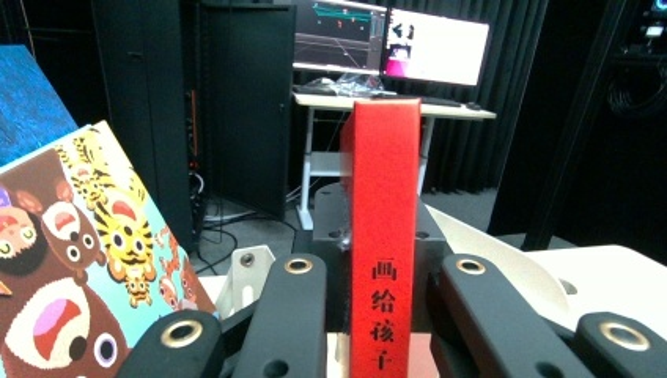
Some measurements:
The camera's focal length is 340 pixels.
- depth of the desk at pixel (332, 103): 146 cm
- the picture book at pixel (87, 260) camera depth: 12 cm
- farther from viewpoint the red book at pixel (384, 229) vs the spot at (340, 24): the spot at (340, 24)
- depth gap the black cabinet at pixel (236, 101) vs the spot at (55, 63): 51 cm
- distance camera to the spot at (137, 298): 15 cm
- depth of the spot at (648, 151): 128 cm
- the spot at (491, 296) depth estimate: 6 cm
